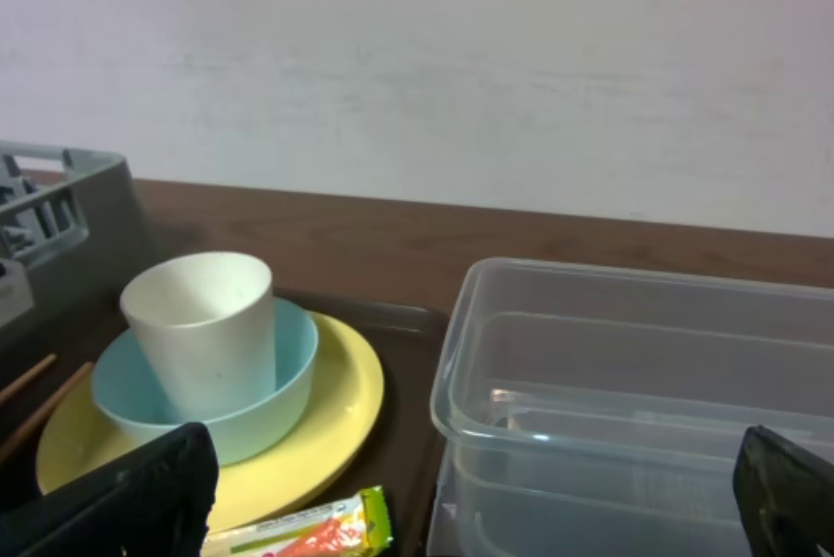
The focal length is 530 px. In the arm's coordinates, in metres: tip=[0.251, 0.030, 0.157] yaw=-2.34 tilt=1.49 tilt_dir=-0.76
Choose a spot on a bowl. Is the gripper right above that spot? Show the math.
Bowl: pixel (128, 395)
Spot straight below the gripper: below the image
Error right in the image ~ -0.189 m
Error up in the image ~ 0.152 m
Image right, in the arm's axes = (cos(yaw), sin(yaw)) = (cos(-2.34), sin(-2.34)) = (-0.696, -0.718)
Image up, in the arm's axes = (-sin(yaw), cos(yaw)) = (0.718, -0.696)
Move = error right * image right + error up * image up = -0.189 * (-0.696, -0.718) + 0.152 * (0.718, -0.696) = (0.241, 0.030) m
New position = tip + move = (0.251, 0.030) + (0.241, 0.030) = (0.492, 0.060) m
Distance to move = sqrt(0.241**2 + 0.030**2) = 0.243 m
Lined up (within 0.02 m)? 0.243 >= 0.02, so no
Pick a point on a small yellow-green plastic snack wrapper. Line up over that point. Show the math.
Small yellow-green plastic snack wrapper: pixel (328, 538)
Spot straight below the gripper: below the image
Error right in the image ~ -0.066 m
Error up in the image ~ 0.086 m
Image right, in the arm's axes = (cos(yaw), sin(yaw)) = (cos(-2.34), sin(-2.34)) = (-0.696, -0.718)
Image up, in the arm's axes = (-sin(yaw), cos(yaw)) = (0.718, -0.696)
Move = error right * image right + error up * image up = -0.066 * (-0.696, -0.718) + 0.086 * (0.718, -0.696) = (0.108, -0.012) m
New position = tip + move = (0.251, 0.030) + (0.108, -0.012) = (0.359, 0.018) m
Distance to move = sqrt(0.108**2 + (-0.012)**2) = 0.109 m
Lined up before the move (within 0.02 m)? 0.109 >= 0.02, so no
